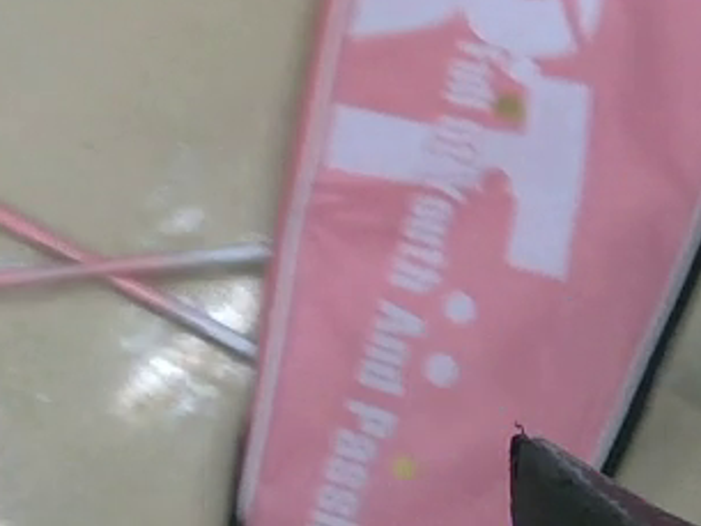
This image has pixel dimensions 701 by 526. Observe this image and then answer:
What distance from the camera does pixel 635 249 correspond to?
0.357 meters

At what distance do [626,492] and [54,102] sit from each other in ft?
1.051

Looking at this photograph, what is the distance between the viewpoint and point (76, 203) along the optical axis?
1.202ft

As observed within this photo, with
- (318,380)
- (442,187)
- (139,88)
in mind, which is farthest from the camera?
(139,88)

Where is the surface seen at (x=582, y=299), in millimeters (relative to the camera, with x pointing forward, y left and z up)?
(349, -88, -14)

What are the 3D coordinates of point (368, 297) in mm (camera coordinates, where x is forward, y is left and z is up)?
(336, -6, -13)

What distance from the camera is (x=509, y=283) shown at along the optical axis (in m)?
0.344

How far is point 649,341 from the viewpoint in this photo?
34.9cm

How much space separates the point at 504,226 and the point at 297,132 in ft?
0.329

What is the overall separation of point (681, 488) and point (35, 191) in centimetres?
29.5

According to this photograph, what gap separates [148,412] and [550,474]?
9.88 inches

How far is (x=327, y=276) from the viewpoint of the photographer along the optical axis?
338 millimetres

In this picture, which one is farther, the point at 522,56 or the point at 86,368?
the point at 522,56

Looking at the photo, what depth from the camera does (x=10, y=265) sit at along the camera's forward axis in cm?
35.6

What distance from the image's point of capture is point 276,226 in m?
0.377

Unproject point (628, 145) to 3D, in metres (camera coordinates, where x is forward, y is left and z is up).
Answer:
(0.367, -0.110, 0.046)

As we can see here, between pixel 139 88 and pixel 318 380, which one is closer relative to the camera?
pixel 318 380

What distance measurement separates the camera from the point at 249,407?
1.171 ft

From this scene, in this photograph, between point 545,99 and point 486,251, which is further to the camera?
point 545,99

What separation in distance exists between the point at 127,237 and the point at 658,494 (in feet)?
0.799

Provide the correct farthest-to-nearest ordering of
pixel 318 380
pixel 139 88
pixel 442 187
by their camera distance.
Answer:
1. pixel 139 88
2. pixel 442 187
3. pixel 318 380

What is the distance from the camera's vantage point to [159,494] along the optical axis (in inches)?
13.53

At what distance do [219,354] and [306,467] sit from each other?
64mm
